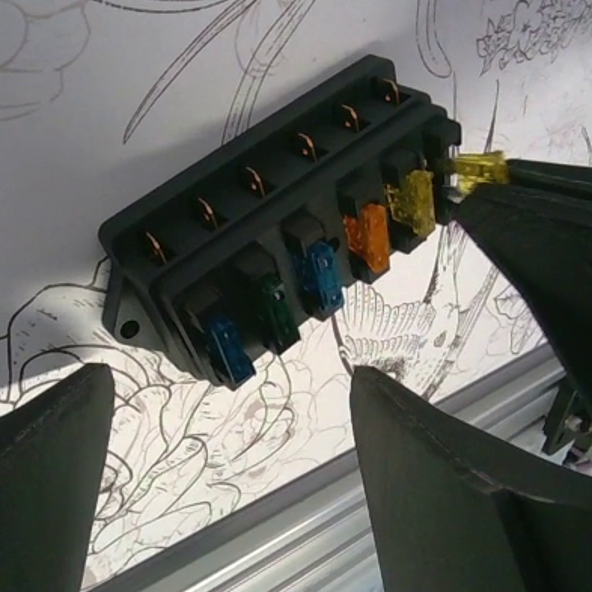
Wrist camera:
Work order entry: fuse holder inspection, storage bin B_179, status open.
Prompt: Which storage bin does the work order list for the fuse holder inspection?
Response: The work order lists storage bin B_179.

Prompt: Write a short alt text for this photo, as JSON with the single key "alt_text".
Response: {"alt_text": "A black fuse holder with colorful blade fuses on a surface printed with line drawings, with dark gripper fingers at the edges."}

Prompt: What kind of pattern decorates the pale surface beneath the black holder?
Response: It has dark line drawings of flowers, leaves and a bird-like wing or tail on a pale background.

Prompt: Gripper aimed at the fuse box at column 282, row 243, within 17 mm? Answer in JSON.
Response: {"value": false}

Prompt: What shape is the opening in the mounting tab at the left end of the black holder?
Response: The opening in the tab is a round hole.

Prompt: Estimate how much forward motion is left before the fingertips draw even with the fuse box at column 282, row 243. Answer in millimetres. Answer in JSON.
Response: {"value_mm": 20}

